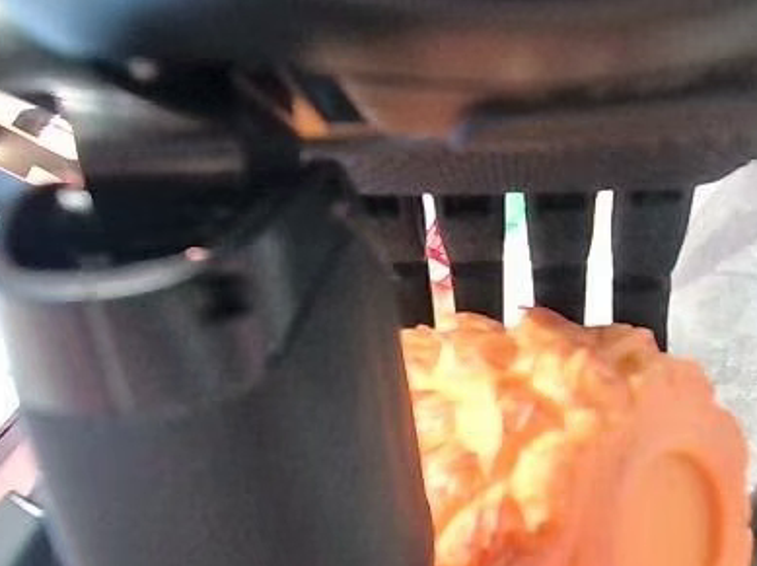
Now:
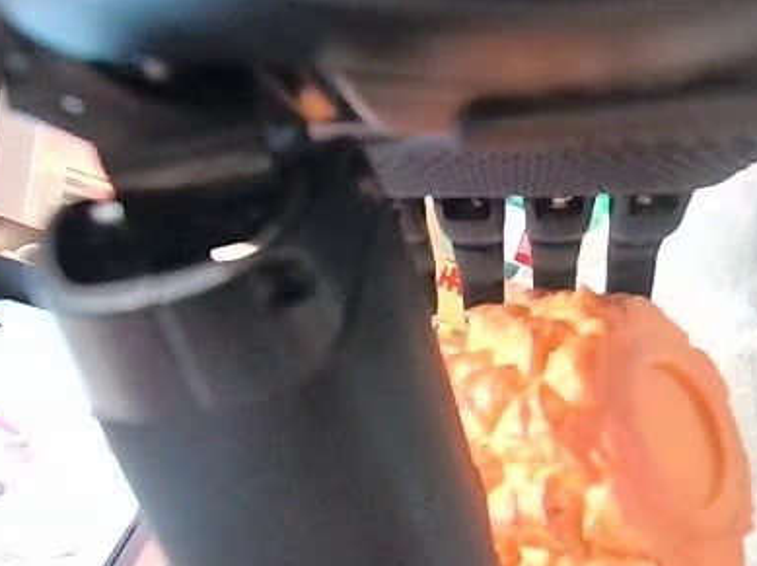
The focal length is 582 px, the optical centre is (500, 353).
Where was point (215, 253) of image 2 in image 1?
moved
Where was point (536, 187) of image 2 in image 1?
on the gripper
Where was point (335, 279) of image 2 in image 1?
on the gripper
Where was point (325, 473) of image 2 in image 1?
on the gripper
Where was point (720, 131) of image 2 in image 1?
on the gripper
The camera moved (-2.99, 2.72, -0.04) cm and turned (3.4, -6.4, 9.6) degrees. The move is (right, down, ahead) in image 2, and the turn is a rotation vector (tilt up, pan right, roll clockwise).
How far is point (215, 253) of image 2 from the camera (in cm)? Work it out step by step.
Match in image 1: it moved, so can't triangulate
Depth by eye ≈ 4.5 cm
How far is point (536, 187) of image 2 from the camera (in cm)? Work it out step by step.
Match in image 1: it moves with the camera, so can't triangulate
Depth by eye ≈ 7.4 cm
